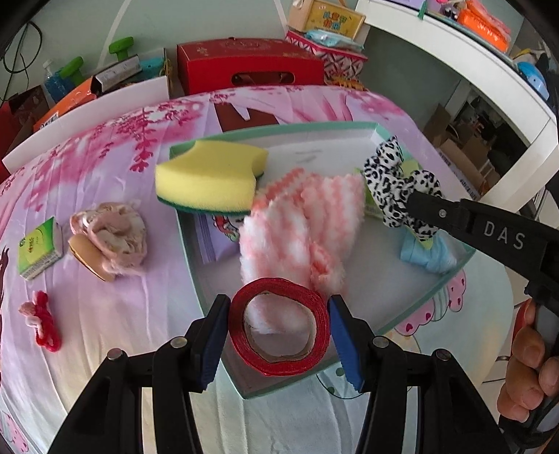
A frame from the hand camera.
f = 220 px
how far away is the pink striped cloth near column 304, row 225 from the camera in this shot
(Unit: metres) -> That's 0.155m.
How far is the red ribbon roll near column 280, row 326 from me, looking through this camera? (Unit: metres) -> It's about 0.122m away.
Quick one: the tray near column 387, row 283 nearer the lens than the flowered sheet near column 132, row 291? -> No.
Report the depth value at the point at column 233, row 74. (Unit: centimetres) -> About 38.8cm from the camera.
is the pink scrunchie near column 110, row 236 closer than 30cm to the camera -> Yes.
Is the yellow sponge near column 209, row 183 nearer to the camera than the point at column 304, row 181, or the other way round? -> The yellow sponge near column 209, row 183 is closer.
